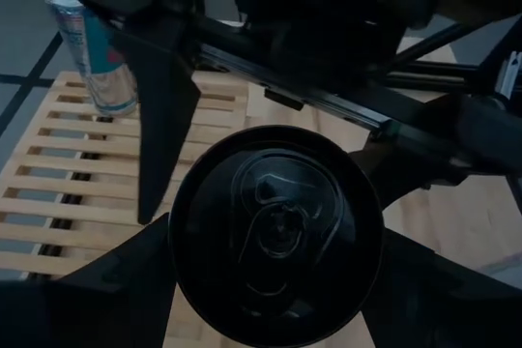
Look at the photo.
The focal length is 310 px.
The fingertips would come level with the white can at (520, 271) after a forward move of 18.6 centimetres.
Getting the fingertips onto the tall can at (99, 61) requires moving 15.2 centimetres to the left, 5.8 centimetres up and 23.4 centimetres forward.
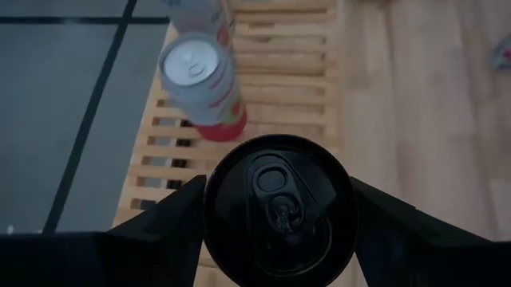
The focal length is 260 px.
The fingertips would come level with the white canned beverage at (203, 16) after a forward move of 17.7 centimetres.
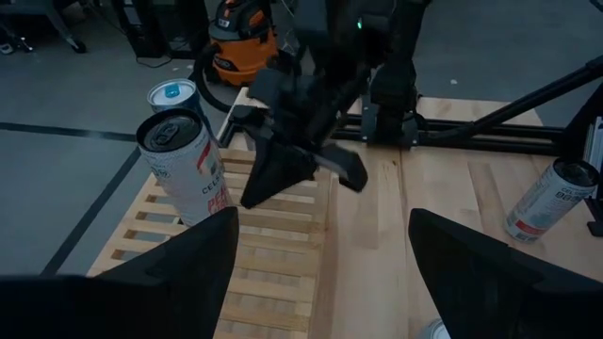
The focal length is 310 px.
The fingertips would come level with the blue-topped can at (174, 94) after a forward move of 23.5 centimetres.
